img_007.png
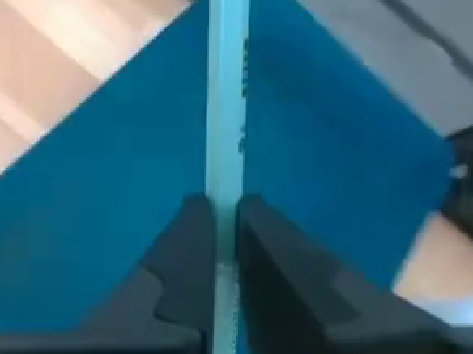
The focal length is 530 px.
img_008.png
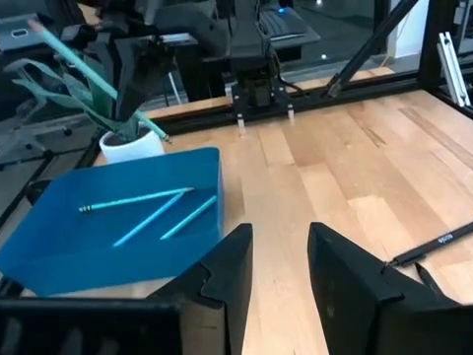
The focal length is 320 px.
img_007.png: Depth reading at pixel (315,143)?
Around 37.8 cm.
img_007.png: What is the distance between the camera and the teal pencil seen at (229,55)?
It's about 10.0 cm away.
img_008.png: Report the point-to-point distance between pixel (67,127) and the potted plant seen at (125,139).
Somewhere around 297.2 cm.
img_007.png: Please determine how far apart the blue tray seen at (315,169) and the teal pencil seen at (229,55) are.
27.8 cm or so.
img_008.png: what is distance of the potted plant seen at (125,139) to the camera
Approximately 54.6 cm.
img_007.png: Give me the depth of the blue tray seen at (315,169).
The depth is 37.2 cm.
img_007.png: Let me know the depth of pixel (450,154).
Looks like 32.8 cm.
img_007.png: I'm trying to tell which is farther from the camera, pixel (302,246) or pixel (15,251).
Pixel (15,251) is further.
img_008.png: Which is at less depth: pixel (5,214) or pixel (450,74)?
Closer: pixel (450,74)
